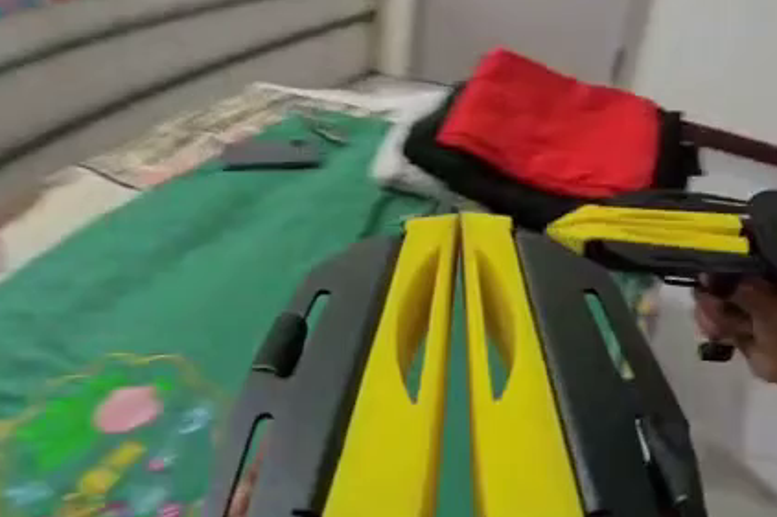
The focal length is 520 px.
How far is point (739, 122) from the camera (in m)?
2.092
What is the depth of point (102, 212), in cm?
64.1
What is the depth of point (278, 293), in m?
0.548
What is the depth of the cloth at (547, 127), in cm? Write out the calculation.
Real size: about 29.7 cm
Opposite edges: (455, 95), (656, 167)
Size in pixels = sqrt((656 - 455)^2 + (167 - 95)^2) = 214 px
Distance = focal length * real size / size in pixels = 520 * 29.7 / 214 = 72.2 cm
